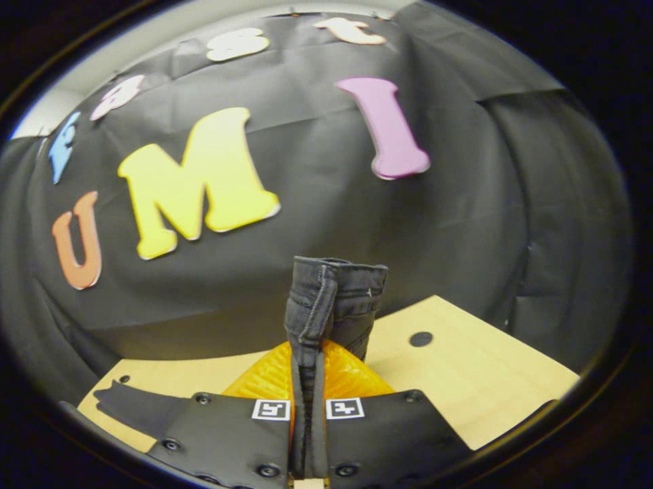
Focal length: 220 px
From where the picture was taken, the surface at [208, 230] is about 391 mm away.
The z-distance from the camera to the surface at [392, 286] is 514 mm.
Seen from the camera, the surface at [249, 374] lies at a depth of 83 mm.
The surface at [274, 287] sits 430 mm from the camera.
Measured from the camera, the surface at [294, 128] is 397 mm away.
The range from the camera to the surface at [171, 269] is 390 mm.
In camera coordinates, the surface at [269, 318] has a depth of 452 mm.
